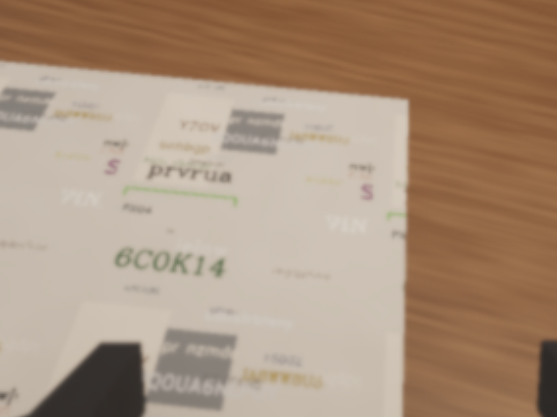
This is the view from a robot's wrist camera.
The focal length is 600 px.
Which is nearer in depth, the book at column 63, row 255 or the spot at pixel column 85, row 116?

the book at column 63, row 255

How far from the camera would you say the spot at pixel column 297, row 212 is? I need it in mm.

approx. 141 mm

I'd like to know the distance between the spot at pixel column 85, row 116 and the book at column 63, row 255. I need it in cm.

approx. 4.3 cm

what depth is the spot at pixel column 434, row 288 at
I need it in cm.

approx. 16.6 cm

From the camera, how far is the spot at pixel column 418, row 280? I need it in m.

approx. 0.168 m

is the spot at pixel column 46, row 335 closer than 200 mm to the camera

yes

